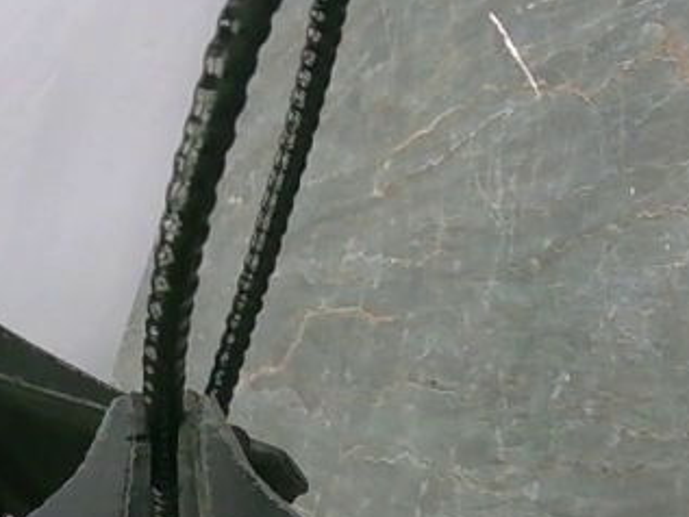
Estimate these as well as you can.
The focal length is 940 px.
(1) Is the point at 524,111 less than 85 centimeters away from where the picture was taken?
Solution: Yes.
